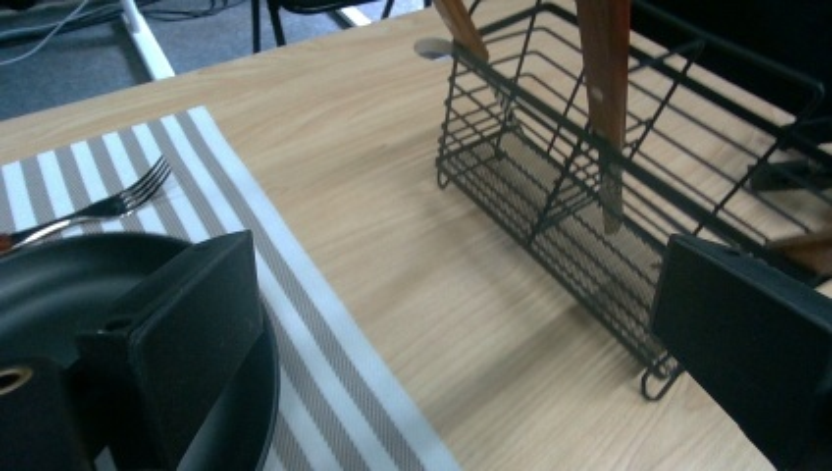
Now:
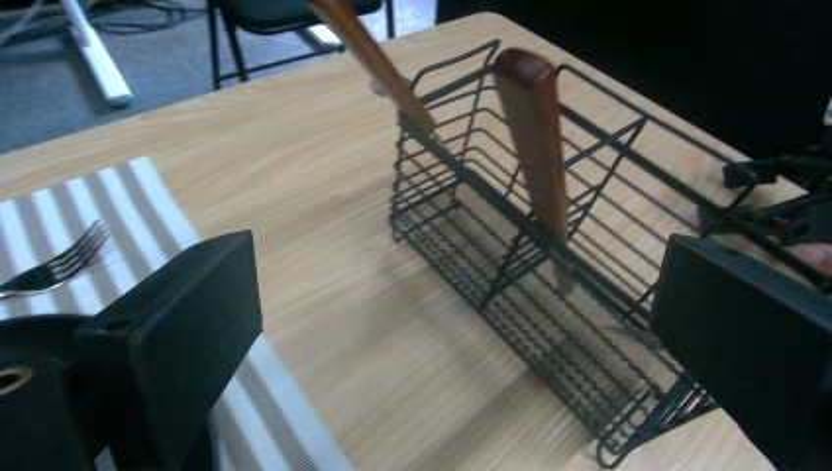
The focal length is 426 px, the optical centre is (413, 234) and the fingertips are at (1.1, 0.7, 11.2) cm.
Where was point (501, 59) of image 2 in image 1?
out of view
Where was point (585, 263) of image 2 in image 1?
[652, 177]
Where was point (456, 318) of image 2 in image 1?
[500, 258]
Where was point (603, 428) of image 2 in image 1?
[655, 358]
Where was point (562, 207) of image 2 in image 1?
[622, 115]
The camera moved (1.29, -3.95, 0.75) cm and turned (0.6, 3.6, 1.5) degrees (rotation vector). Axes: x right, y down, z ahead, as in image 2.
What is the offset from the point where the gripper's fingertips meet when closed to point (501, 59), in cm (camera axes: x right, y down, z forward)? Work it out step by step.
Same point in image 1: out of view, so can't triangulate
Depth by eye ≈ 11.2 cm
Right of the camera = (x - centre x) * depth / focal length = (501 - 413) * 11.2 / 426 = 2.3 cm
Down from the camera = (y - centre y) * depth / focal length = (59 - 234) * 11.2 / 426 = -4.6 cm
Offset = (right, down, depth) - fingertips = (2.3, -4.6, 11.2) - (1.1, 0.7, 11.2) = (1.2, -5.3, 0.0) cm
Between the fingers? no
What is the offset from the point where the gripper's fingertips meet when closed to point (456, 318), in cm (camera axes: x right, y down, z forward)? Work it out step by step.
Same point in image 1: (500, 258)
Lens distortion: small
Without the rotation = (500, 258) rotated by (-0.6, -3.6, -1.5) degrees = (473, 260)
Shift in y = 260 - 318 = -58 px
Pixels from centre = 260 - 234 = 26 px
Depth = (focal length * move down - pixels from centre * move ahead) / shift = (426 * (-3.95) - 26 * 0.75) / (-58) = (-1682.7 - 19.5) / (-58) = -1702.2 / (-58) = 29.3 cm
Right of the camera = (x - centre x) * depth / focal length = (456 - 413) * 29.3 / 426 = 3.0 cm
Down from the camera = (y - centre y) * depth / focal length = (318 - 234) * 29.3 / 426 = 5.8 cm
Offset = (right, down, depth) - fingertips = (3.0, 5.8, 29.3) - (1.1, 0.7, 11.2) = (1.9, 5.1, 18.1) cm
Between the fingers? no
